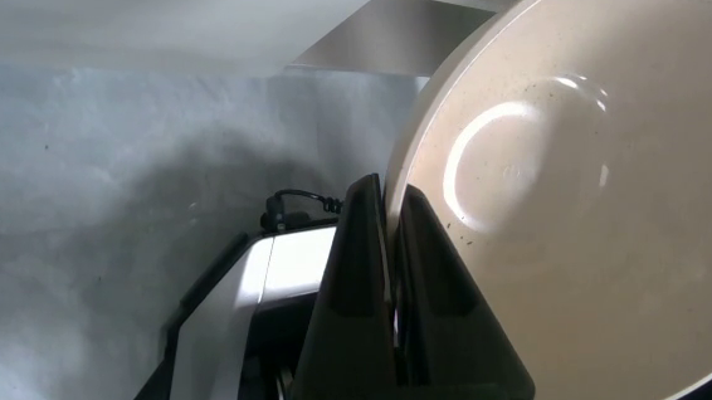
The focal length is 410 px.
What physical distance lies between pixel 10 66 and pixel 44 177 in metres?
0.160

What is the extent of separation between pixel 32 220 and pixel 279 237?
0.388 meters

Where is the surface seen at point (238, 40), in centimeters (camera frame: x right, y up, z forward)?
(-15.0, 20.3, 52.8)

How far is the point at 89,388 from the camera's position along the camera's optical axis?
2.181 ft

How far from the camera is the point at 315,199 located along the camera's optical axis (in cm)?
82.3

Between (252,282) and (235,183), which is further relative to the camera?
(235,183)

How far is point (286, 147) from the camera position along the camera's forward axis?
0.783 m

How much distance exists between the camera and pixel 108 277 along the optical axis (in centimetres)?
66.1

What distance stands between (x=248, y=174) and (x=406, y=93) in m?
0.390

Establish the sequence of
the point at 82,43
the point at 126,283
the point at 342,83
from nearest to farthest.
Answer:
the point at 82,43 < the point at 126,283 < the point at 342,83

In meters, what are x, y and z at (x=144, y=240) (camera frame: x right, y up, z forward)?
(-0.354, -0.068, 0.680)

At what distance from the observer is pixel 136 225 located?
2.206ft

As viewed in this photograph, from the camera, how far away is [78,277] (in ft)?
2.092

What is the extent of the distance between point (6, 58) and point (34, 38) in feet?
0.372

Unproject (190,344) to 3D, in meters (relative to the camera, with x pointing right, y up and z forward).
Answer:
(-0.208, -0.181, 0.507)

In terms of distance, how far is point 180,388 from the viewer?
1.660 ft

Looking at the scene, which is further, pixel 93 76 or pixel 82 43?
pixel 93 76

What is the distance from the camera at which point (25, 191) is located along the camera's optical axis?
59.6cm

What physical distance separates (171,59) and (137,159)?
0.176 m

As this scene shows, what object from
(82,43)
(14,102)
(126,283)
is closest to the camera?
(82,43)

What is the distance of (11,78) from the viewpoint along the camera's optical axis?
57.8 centimetres

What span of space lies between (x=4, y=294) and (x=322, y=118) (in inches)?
23.03
